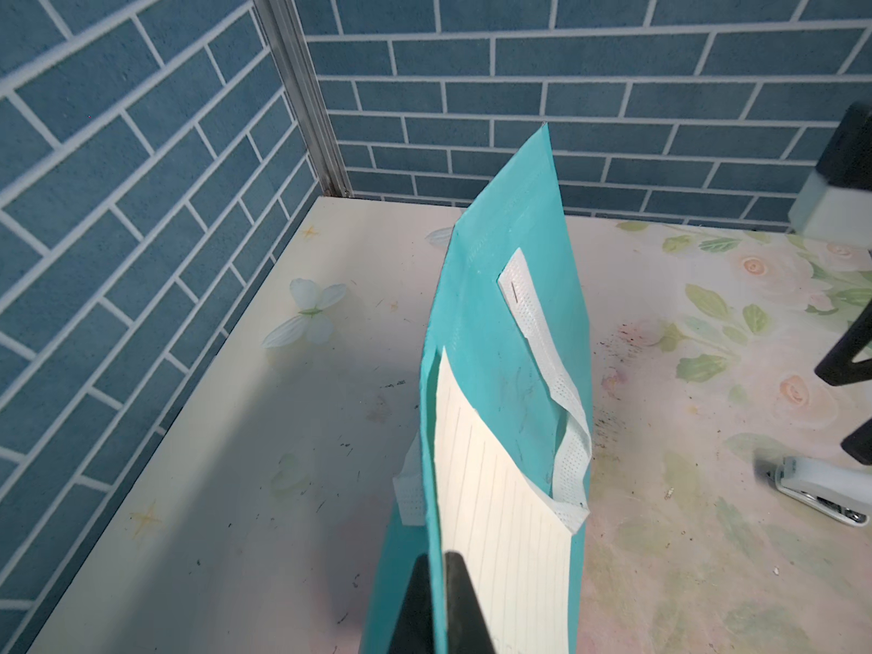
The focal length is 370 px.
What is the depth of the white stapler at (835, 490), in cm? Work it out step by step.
Physical span ≈ 3.6 cm
Opposite edges: (829, 515), (842, 467)
Span in pixels = √((842 − 829)² + (515 − 467)²) = 50 px
Depth = focal length × physical span / span in pixels = 370 × 3.6 / 50 = 26.6 cm
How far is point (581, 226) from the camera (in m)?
0.48
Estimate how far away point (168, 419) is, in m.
0.40
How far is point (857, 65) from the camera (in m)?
0.36
